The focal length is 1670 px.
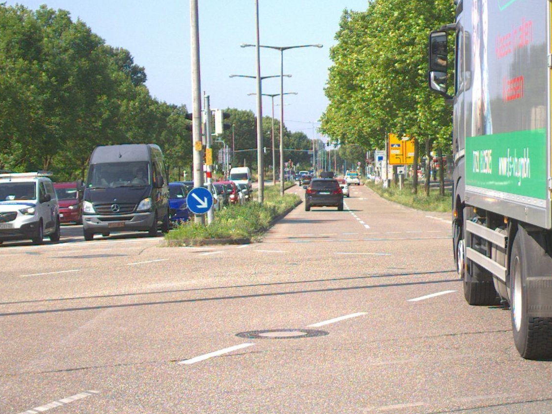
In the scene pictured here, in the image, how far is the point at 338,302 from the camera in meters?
18.5

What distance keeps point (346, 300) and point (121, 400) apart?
774cm

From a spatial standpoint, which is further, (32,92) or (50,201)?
(32,92)

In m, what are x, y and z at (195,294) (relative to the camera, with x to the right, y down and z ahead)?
(-0.98, 1.06, 20.32)

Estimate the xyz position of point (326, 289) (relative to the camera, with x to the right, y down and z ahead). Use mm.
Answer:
(621, 1008, 20531)

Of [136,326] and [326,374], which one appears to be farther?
[136,326]

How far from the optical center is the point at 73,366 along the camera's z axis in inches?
525

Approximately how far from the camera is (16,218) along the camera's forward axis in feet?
141

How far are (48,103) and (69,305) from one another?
56.9 metres

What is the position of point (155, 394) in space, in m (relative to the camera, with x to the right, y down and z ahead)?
(-0.83, 1.29, 11.62)

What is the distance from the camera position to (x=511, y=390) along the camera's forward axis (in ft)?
37.3

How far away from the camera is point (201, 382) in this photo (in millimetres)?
12212

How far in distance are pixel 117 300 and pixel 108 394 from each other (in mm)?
8105

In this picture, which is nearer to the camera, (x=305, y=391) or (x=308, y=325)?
(x=305, y=391)

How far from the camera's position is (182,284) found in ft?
73.7

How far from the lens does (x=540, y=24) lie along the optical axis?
1053 centimetres

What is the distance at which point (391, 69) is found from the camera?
258 ft

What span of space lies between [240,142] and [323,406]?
26.5m

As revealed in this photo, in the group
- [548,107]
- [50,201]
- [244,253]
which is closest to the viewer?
[548,107]

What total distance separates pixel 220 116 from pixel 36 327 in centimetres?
2373

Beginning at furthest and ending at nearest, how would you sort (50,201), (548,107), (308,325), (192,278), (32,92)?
(32,92)
(50,201)
(192,278)
(308,325)
(548,107)

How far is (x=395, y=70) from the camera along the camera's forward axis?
7845 centimetres

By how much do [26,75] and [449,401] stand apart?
64.3 metres
